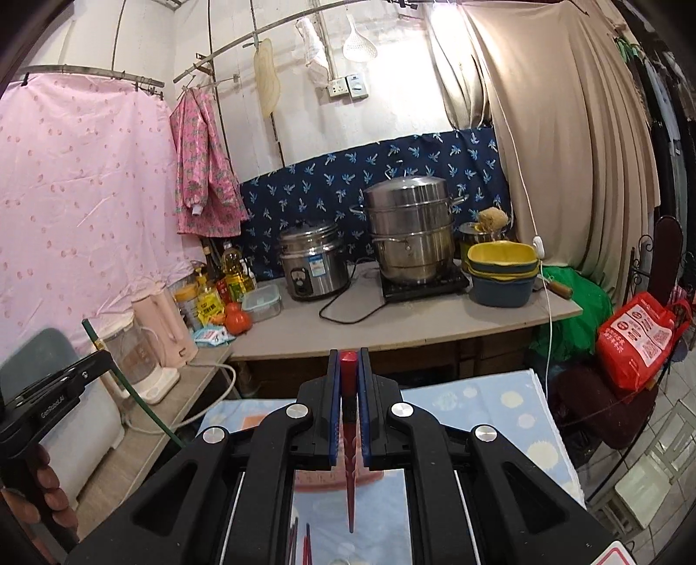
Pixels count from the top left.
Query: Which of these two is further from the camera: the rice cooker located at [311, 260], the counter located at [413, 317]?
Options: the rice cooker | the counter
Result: the rice cooker
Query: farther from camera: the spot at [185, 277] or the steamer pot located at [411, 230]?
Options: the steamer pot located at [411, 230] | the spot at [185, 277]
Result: the spot at [185, 277]
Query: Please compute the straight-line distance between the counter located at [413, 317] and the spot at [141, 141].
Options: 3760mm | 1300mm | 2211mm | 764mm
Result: 1300mm
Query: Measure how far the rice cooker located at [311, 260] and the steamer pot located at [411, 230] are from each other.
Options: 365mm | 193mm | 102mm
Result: 365mm
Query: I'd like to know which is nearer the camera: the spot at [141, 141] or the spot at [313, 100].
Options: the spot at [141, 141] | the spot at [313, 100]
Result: the spot at [141, 141]
